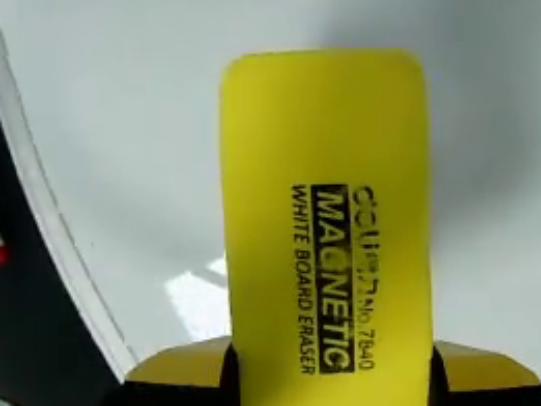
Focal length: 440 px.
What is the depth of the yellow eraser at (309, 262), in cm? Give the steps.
Actual size ~ 4.2 cm
Opposite edges: (229, 264), (428, 260)
Size in pixels = sqrt((428 - 229)**2 + (264 - 260)**2) = 199 px
Depth = focal length * actual size / size in pixels = 440 * 4.2 / 199 = 9.3 cm
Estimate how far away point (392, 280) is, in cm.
8.9
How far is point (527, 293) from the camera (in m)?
0.190
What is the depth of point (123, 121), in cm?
19.0
